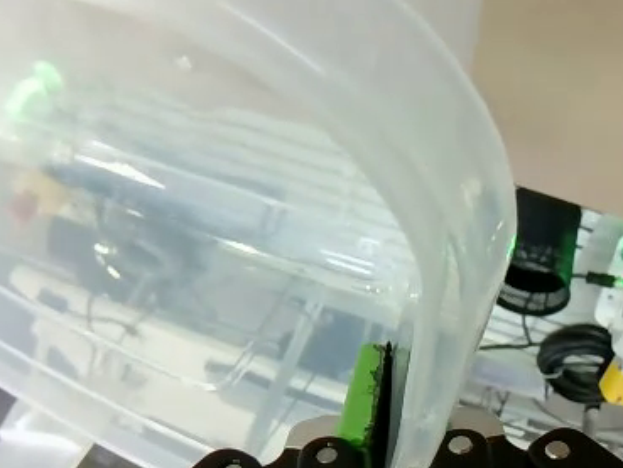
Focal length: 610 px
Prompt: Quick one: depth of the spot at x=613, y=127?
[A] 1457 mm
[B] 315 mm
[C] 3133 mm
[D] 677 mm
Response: B

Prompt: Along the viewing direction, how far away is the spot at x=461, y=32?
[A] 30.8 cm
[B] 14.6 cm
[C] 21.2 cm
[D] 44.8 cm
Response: A

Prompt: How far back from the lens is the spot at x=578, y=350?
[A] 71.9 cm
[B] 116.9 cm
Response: A

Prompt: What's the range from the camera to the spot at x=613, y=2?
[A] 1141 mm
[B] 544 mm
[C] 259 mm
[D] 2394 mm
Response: C

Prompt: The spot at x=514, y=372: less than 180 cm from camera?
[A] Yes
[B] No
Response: A

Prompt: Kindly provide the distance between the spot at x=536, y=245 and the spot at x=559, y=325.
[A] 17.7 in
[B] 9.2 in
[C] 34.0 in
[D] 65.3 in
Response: B

